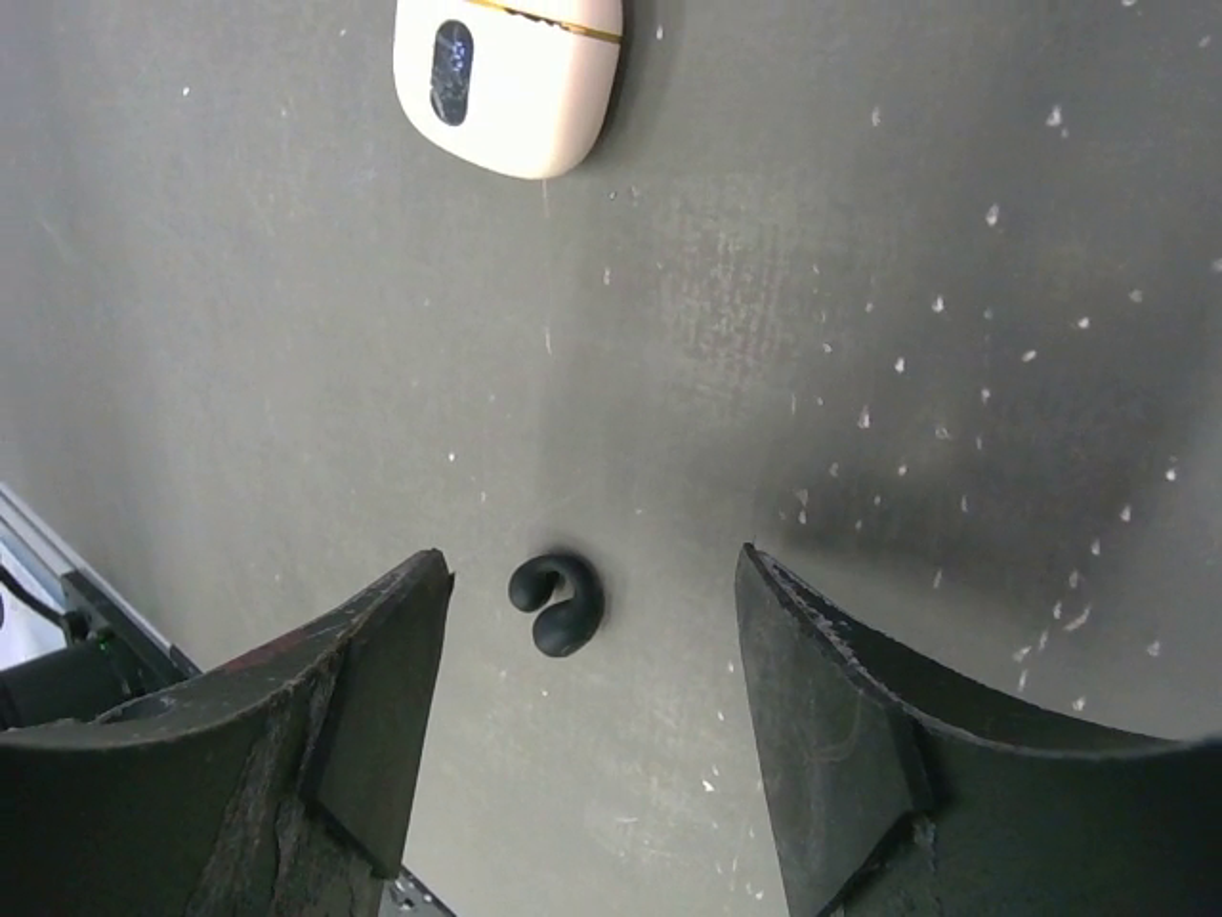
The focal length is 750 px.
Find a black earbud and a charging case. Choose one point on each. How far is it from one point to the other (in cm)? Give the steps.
Black earbud: at (569, 621), depth: about 18.6 cm
Charging case: at (506, 81), depth: about 13.9 cm
Gap in the image plane: about 11.1 cm
Depth gap = 18.6 - 13.9 = 4.7 cm
Straight-line distance = sqrt(gap in the image plane^2 + depth gap^2) = sqrt(11.1^2 + 4.7^2) = 12.1 cm
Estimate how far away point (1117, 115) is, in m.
0.103
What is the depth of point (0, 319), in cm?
47.4
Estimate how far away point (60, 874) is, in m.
0.047
